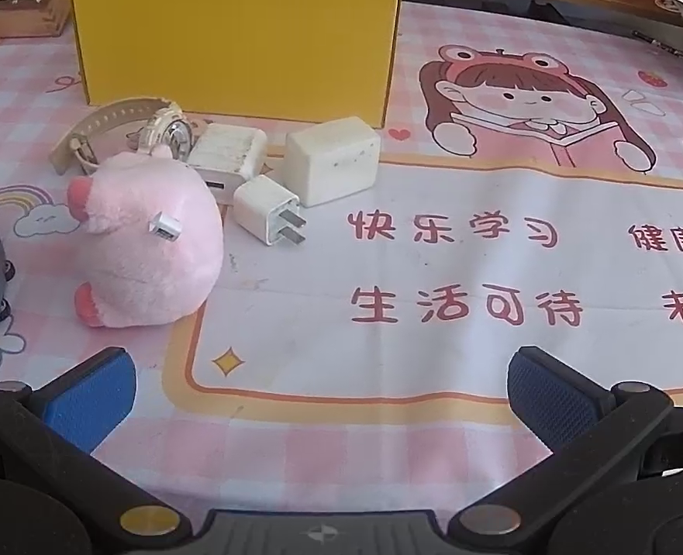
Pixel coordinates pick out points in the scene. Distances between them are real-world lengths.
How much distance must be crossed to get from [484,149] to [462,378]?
0.685ft

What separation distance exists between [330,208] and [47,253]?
0.573ft

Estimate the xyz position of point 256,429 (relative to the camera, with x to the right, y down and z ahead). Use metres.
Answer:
(-0.037, 0.068, 0.250)

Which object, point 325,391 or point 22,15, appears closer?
point 325,391

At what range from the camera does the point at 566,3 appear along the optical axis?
2.249 ft

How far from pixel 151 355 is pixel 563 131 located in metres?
0.368

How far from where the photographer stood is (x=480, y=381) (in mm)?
276

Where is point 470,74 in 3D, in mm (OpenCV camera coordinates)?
(121, -186, 507)

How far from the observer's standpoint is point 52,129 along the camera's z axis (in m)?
0.397

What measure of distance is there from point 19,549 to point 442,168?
378mm

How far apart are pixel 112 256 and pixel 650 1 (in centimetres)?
78.0

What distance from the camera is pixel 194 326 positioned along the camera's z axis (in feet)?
0.938

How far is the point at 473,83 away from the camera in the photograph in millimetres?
494

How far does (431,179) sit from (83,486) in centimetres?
34.8

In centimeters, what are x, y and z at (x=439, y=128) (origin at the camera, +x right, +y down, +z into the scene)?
(7.7, -11.4, 43.3)

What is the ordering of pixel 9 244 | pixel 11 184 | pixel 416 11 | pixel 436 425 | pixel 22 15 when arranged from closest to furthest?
pixel 436 425 → pixel 9 244 → pixel 11 184 → pixel 22 15 → pixel 416 11

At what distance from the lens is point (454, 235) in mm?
349

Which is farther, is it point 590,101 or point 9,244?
point 590,101

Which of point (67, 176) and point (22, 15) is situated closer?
point (67, 176)

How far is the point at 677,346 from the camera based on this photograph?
298 millimetres

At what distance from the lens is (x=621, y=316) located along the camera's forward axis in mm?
311

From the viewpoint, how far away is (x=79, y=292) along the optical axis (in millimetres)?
270

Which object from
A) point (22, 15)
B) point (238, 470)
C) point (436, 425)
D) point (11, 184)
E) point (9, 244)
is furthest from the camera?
point (22, 15)
